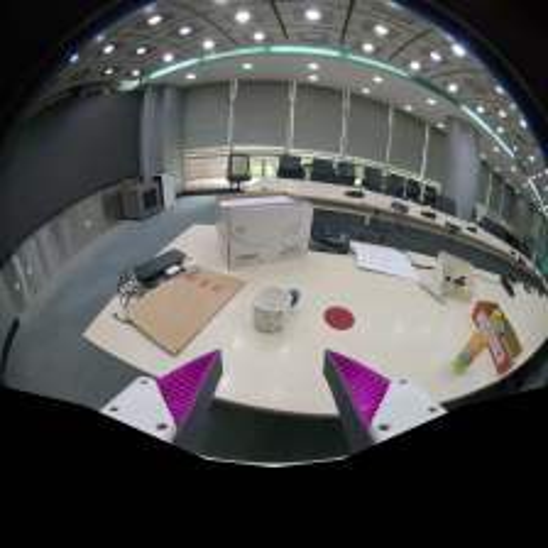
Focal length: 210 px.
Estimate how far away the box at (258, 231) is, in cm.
76.6
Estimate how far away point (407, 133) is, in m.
4.181
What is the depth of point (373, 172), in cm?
444.4
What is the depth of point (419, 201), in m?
5.031
